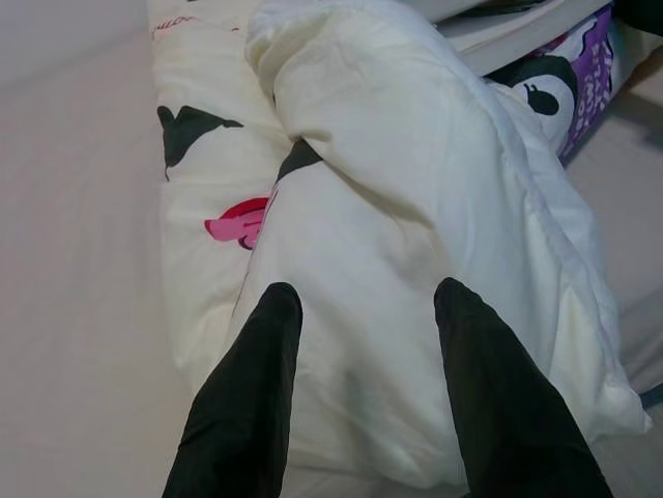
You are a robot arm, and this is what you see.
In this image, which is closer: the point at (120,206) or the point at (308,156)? point at (308,156)
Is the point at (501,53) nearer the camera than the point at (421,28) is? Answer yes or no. No
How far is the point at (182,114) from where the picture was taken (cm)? 42.6
